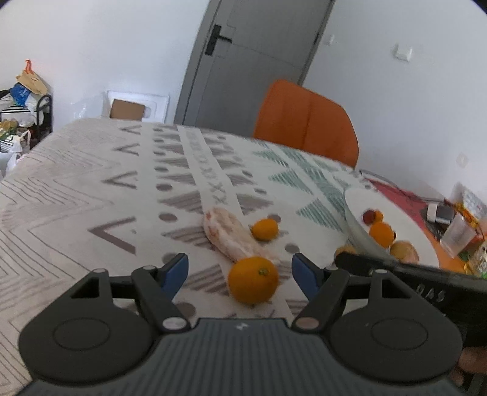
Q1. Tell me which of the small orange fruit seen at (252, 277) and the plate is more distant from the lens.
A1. The plate

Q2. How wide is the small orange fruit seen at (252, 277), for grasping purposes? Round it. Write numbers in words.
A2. Four centimetres

